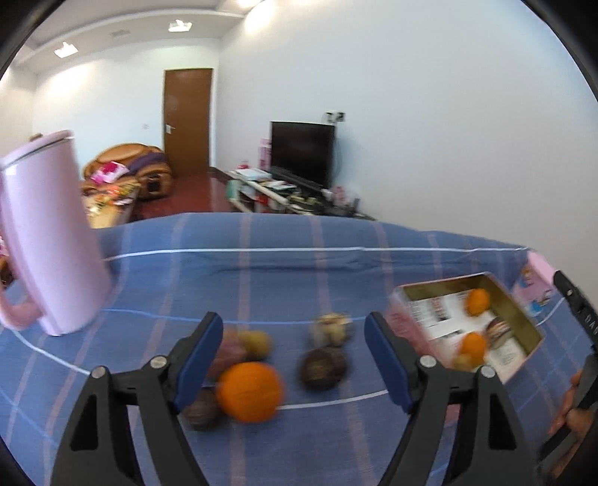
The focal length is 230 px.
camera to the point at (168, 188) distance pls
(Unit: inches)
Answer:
~105.5 in
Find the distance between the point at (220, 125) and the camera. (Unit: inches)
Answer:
~127.8 in
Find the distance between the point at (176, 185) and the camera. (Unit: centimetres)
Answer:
~322.0 cm
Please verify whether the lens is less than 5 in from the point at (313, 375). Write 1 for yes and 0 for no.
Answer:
0
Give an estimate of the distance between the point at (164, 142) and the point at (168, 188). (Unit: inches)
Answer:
~49.8 in
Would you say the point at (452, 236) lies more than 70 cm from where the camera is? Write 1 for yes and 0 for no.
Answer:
0
